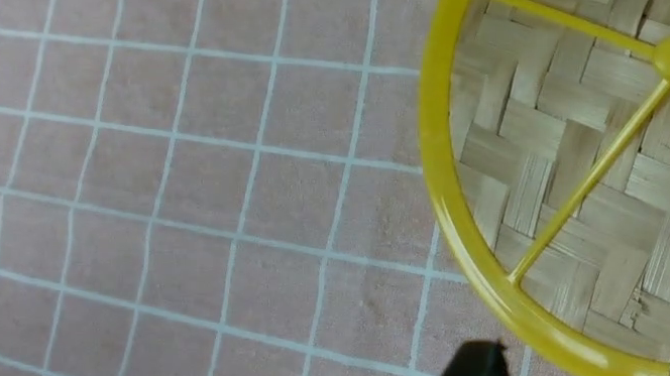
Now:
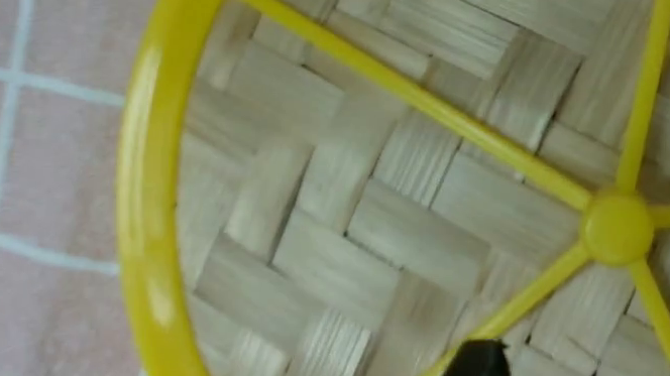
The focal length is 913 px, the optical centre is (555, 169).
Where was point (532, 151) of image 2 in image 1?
[633, 36]
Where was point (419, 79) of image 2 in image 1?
[571, 11]
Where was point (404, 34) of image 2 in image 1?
out of view
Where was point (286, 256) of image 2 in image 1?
[505, 128]
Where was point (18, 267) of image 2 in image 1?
[367, 174]
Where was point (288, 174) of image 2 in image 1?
[504, 82]
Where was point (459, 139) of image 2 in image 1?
[594, 39]
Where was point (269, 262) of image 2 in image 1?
[497, 133]
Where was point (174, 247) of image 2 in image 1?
[446, 136]
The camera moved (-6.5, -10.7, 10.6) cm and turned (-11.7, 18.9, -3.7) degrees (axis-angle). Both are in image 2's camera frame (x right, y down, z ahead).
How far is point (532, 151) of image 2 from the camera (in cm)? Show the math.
In image 1: (633, 36)
Lens distortion: small
With the camera's turn undone = (633, 36) rotated by (11.7, -18.9, 3.7) degrees = (338, -175)
Disparity in y = -175 − 151 = -326 px
Pixels from centre = -175 − 169 = -344 px
Depth = (focal length × move down − pixels from centre × move ahead) / disparity = (913 × (-10.7) − (-344) × 10.6) / (-326) = (-9769.1 − (-3646.4)) / (-326) = -6122.7 / (-326) = 18.8 cm
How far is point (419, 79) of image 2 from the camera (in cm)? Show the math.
In image 1: (571, 11)
Lens distortion: small
With the camera's turn undone = (571, 11) rotated by (11.7, -18.9, 3.7) degrees = (269, -215)
Disparity in y = -215 − 79 = -294 px
Pixels from centre = -215 − 169 = -384 px
Depth = (focal length × move down − pixels from centre × move ahead) / disparity = (913 × (-10.7) − (-384) × 10.6) / (-294) = (-9769.1 − (-4070.4)) / (-294) = -5698.7 / (-294) = 19.4 cm
